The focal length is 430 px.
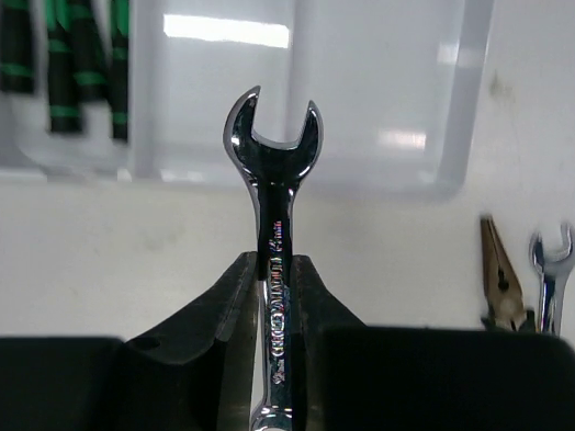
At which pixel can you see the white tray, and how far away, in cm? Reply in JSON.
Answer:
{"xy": [469, 110], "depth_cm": 26.6}

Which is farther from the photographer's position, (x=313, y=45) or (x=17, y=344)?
(x=313, y=45)

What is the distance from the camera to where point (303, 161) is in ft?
0.468

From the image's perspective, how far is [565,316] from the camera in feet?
0.968

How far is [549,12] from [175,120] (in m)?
0.235

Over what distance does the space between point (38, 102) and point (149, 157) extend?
7.1 cm

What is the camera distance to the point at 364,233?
0.281 m

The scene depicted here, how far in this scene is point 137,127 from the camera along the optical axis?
25.9 centimetres

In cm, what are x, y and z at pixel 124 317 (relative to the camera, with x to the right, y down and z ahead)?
(-11.1, 6.9, 29.0)

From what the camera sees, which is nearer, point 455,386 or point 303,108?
point 455,386

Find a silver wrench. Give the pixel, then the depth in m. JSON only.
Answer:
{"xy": [274, 208], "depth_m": 0.143}

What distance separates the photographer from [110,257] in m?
0.282

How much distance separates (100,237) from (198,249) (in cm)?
6.4

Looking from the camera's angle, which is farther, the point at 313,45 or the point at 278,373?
the point at 313,45

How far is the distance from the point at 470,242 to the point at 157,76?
0.736 ft

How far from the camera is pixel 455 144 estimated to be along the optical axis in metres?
0.269

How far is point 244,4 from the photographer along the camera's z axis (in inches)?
9.77

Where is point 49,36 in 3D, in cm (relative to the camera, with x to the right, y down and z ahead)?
(-13.5, -10.1, 24.1)

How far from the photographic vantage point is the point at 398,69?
25.9 centimetres
